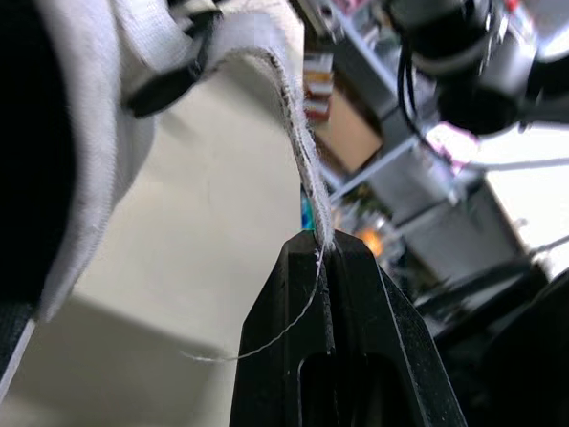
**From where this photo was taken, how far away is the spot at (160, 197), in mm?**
122 mm.

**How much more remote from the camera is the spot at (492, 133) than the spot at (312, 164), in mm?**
205 mm.

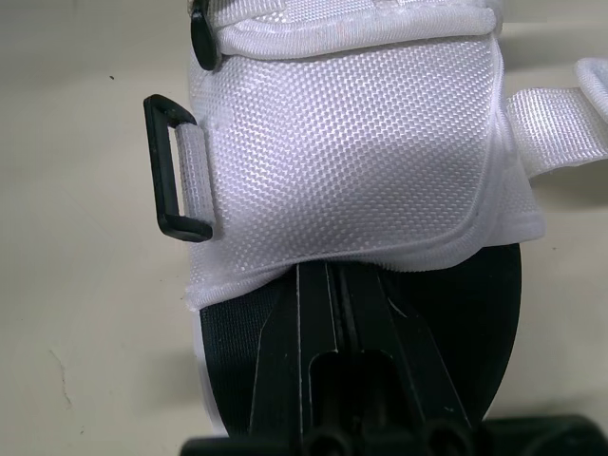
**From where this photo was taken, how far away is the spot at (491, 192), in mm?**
90 mm.

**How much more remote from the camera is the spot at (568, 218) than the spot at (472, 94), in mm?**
23 mm.

